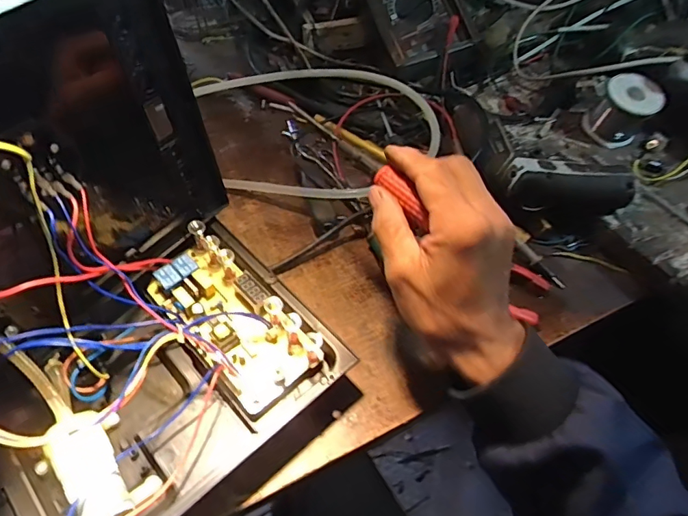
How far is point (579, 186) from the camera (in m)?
0.425
